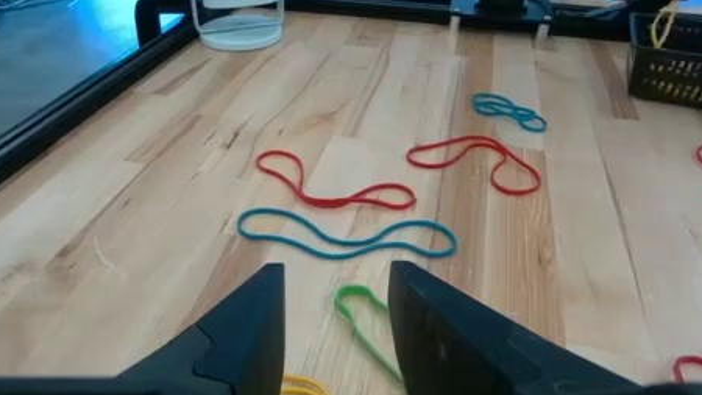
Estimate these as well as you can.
* **closer to viewer the spot at pixel (175, 64) vs the spot at pixel (304, 149):** The spot at pixel (304, 149)
* **the spot at pixel (464, 63) depth:** 59 cm
* **the spot at pixel (31, 2) observed depth:** 333 cm
* **more remote of the spot at pixel (35, 362) and the spot at pixel (397, 166):** The spot at pixel (397, 166)
* **the spot at pixel (574, 281) depth estimate:** 32 cm
